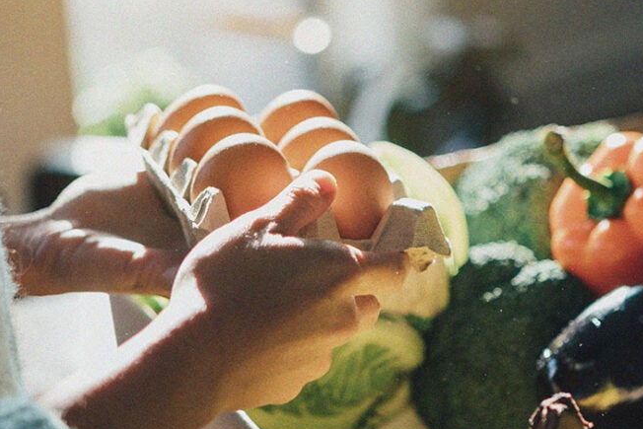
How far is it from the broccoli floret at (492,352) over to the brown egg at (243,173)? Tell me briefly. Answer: approx 0.201 m
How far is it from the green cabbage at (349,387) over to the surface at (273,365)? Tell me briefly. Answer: approx 0.218 m
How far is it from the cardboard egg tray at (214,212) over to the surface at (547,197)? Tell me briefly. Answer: approx 0.295 m
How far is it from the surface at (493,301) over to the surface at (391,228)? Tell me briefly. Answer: approx 0.181 m
